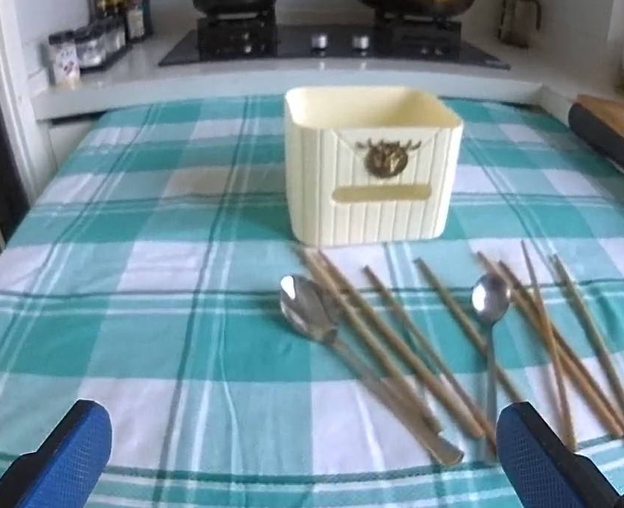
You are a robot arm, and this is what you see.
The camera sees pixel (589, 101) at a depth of twenty-eight inches.
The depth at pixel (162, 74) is thirty-one inches.
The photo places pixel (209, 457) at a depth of eleven inches.
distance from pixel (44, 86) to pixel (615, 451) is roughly forty-one inches
